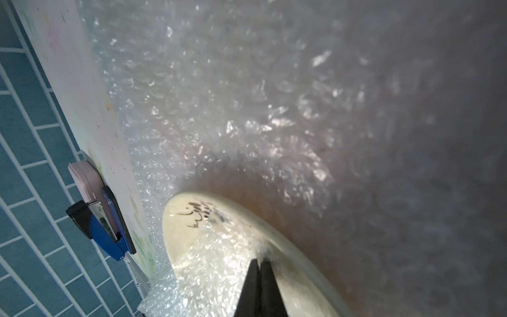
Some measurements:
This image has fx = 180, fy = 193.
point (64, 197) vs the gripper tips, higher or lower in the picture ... higher
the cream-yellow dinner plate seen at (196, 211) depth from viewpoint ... 11 cm
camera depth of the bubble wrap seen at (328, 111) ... 5 cm
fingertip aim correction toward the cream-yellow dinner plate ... left: 4 cm; up: 1 cm
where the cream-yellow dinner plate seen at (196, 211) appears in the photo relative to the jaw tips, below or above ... above
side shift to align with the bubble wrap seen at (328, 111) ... right: 2 cm
